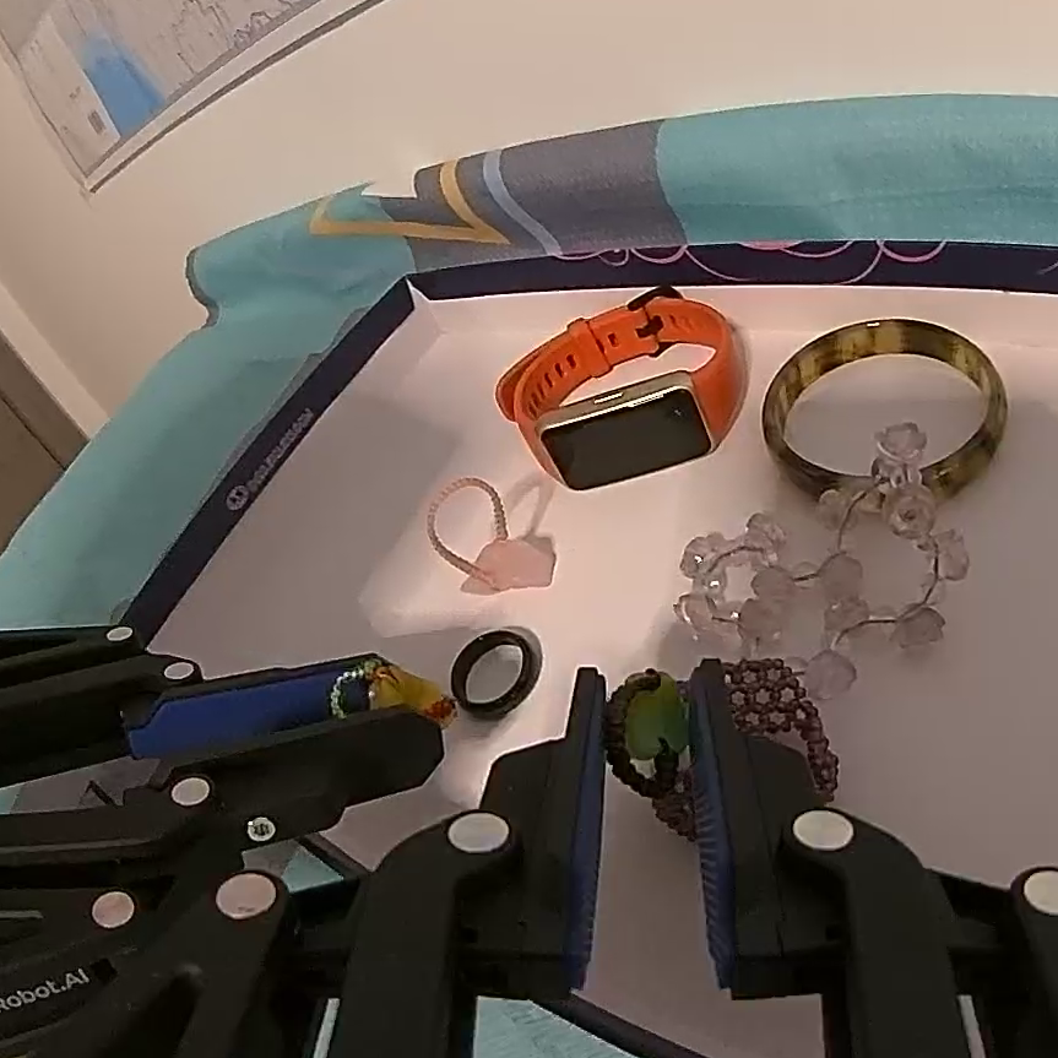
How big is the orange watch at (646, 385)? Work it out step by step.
Actual size ≈ 6.1 cm
Endpoints: (523, 434), (739, 348)
Apparent size = √((739 − 523)² + (434 − 348)²) = 232 px
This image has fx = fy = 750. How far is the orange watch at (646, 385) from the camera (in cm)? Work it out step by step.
Depth = focal length × actual size ÷ apparent size = 750 × 6.1 ÷ 232 = 19.7 cm
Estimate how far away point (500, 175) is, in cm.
30.9
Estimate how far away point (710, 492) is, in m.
0.189
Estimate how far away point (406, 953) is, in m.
0.060
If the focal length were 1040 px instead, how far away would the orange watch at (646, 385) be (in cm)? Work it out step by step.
Depth = focal length × actual size ÷ apparent size = 1040 × 6.1 ÷ 232 = 27.3 cm
